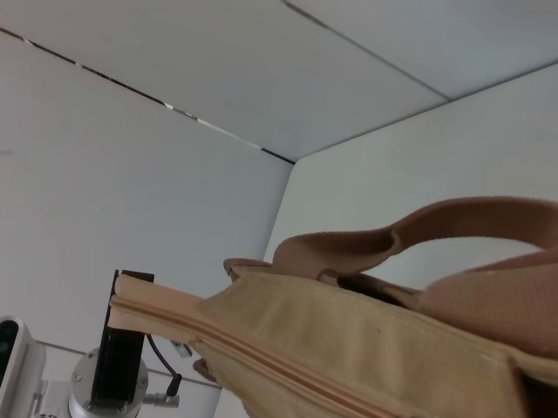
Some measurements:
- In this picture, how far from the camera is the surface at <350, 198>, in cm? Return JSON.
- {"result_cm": 71.2}
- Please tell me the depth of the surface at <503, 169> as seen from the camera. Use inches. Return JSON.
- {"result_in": 18.9}
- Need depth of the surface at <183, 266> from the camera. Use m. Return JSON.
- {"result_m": 0.863}
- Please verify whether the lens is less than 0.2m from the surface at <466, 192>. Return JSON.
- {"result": false}
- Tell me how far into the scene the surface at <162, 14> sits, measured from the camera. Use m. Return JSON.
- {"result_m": 0.613}
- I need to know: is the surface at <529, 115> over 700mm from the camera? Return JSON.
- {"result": false}
